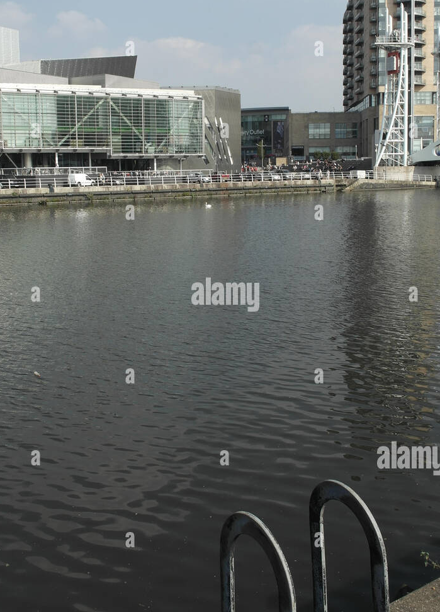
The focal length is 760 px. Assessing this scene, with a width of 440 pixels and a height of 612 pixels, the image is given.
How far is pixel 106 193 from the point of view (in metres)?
71.9

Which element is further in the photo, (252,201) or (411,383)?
(252,201)

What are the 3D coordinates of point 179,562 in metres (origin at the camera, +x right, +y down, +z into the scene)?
(-0.43, 2.69, 7.91)

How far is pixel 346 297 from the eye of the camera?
2227 centimetres

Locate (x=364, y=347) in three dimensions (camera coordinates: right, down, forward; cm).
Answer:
(312, 89, 1635)

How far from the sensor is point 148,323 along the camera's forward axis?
18915mm

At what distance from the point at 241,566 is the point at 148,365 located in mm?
7636

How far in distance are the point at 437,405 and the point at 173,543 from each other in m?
5.92

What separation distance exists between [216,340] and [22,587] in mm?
9765

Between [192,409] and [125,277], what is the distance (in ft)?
48.0

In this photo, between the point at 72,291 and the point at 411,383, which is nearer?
the point at 411,383

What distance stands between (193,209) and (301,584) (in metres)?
58.4

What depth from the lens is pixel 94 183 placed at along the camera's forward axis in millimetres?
75469

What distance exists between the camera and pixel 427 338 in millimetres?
16922

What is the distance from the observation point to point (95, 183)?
75.7m

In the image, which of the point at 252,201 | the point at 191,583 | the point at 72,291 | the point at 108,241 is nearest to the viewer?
the point at 191,583

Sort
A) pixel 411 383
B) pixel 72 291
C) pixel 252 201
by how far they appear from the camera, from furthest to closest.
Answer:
pixel 252 201
pixel 72 291
pixel 411 383

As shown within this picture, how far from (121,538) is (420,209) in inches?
2258

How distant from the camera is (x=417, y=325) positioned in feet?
59.7

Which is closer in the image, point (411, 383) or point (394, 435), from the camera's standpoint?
point (394, 435)

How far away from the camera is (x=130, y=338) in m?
17.4

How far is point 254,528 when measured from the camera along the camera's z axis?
526 cm

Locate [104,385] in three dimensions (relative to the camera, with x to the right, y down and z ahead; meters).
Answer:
(-2.10, 1.45, 13.85)
